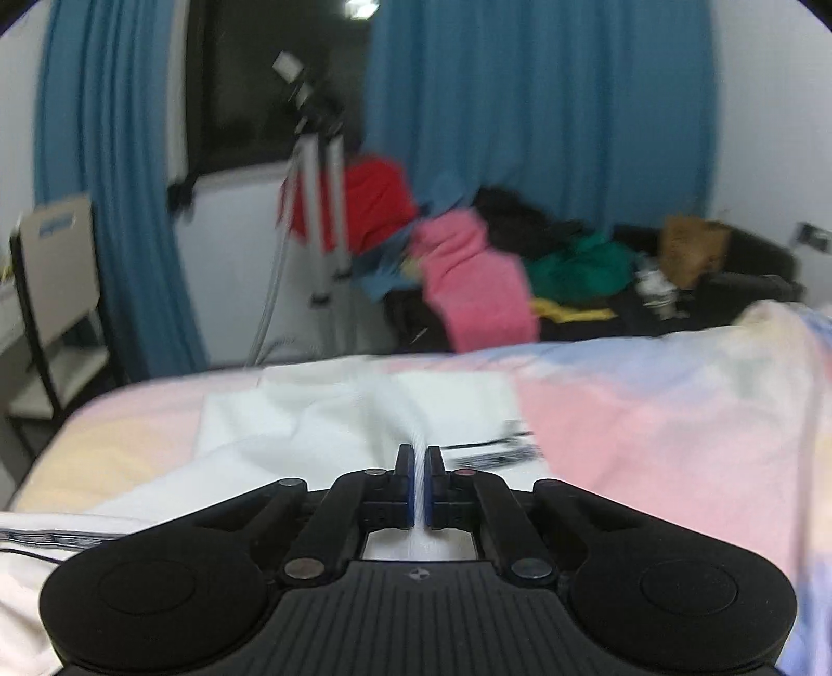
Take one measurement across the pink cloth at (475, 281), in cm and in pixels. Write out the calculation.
Real size ≈ 28.8 cm
Endpoints: (425, 299), (521, 266)
Apparent size = √((521 - 425)² + (299 - 266)²) = 102 px
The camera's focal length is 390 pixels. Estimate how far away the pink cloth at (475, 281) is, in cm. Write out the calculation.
Distance from the camera = focal length · real size / apparent size = 390 · 28.8 / 102 = 110.1 cm
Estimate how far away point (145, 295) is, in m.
1.376
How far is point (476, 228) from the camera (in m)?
1.178
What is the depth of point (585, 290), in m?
1.033
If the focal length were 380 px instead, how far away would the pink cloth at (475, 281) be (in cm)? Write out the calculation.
Distance from the camera = focal length · real size / apparent size = 380 · 28.8 / 102 = 107.3 cm
